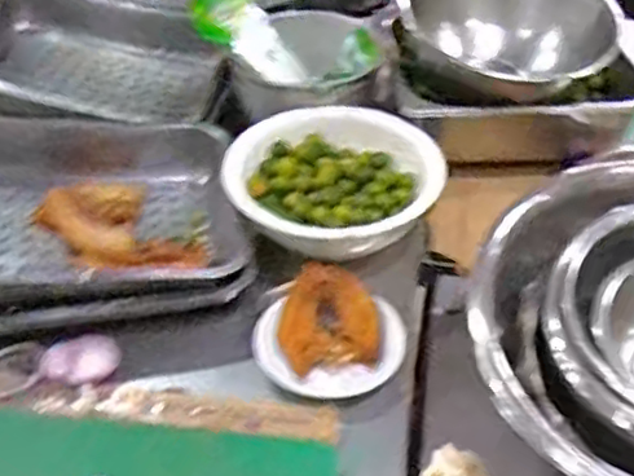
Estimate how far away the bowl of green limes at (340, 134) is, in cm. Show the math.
Edges: (220, 179), (447, 179)
Real span ≈ 25.6 cm
Apparent span = 447 - 220 = 227 px
Focal length ≈ 790 px
Distance = focal length · real span / apparent span = 790 · 25.6 / 227 = 89.1 cm
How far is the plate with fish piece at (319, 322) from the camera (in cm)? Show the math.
Edges: (279, 298), (384, 383)
Real span ≈ 13.0 cm
Apparent span = √((384 - 279)² + (383 - 298)²) = 135 px
Distance = focal length · real span / apparent span = 790 · 13.0 / 135 = 76.1 cm
